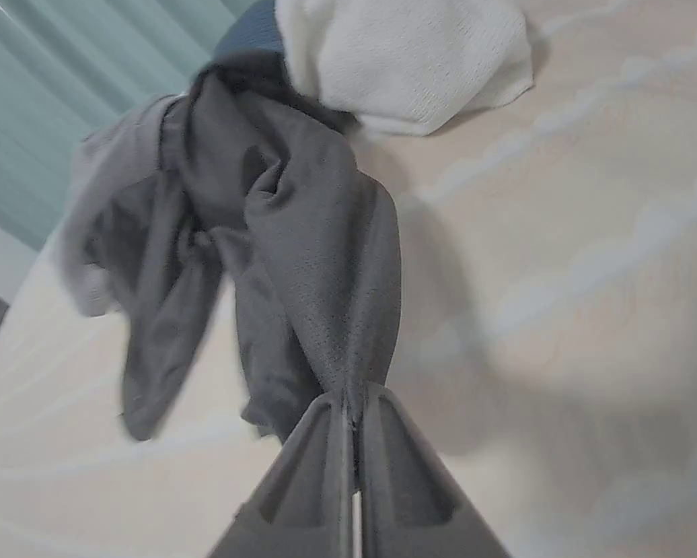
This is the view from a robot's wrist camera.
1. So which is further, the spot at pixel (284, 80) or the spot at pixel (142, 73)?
The spot at pixel (142, 73)
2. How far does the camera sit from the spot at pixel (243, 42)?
24.6 cm
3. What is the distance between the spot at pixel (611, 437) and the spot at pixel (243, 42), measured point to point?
33.9 cm
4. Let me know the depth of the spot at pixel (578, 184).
12.3 cm
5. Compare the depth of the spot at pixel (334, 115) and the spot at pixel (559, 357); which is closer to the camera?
The spot at pixel (559, 357)
